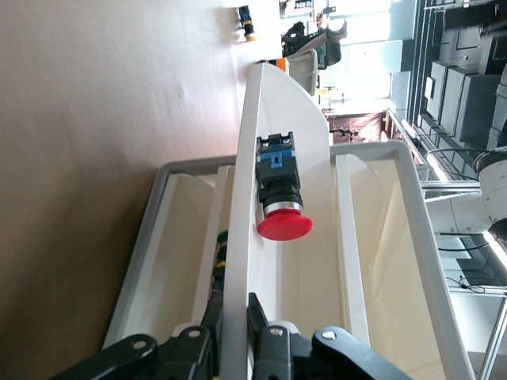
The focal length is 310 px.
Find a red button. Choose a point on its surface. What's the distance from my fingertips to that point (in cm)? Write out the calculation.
Where the fingertips would meet: at (236, 309), depth ≈ 16.4 cm
Red button: at (283, 225), depth ≈ 21.8 cm
Ahead = object depth − fingertip depth = 21.8 − 16.4 = 5.4 cm
Right of the fingertips ≈ 3.0 cm
Down from the fingertips ≈ -4.0 cm
Straight-line distance = √(ahead² + right² + down²) = √(5.4² + 3.0² + (-4.0)²) = 7.4 cm
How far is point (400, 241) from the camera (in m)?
0.283
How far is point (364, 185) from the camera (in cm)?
32.3
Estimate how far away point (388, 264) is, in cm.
28.5
